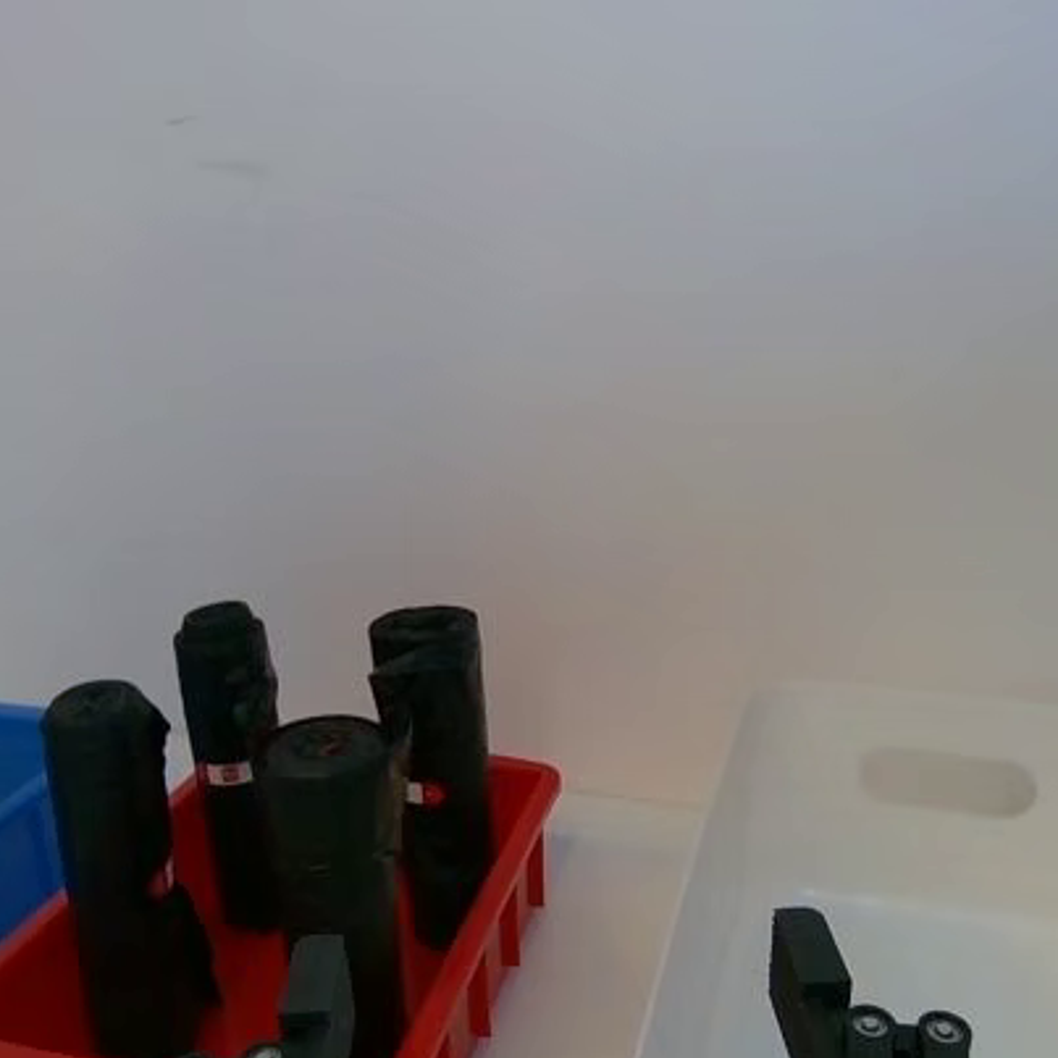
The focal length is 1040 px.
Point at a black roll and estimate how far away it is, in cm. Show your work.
Location: (148, 964)
Edge pixels: (66, 885), (169, 866)
Apparent span = sqrt((169 - 66)**2 + (885 - 866)**2) = 105 px
True span ~ 3.7 cm
Distance = focal length * true span / apparent span = 1040 * 3.7 / 105 = 36.6 cm
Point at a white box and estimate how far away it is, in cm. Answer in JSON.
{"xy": [1046, 872], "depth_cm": 47.8}
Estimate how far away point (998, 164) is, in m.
0.448
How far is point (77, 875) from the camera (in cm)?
37.7
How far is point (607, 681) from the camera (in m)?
0.597
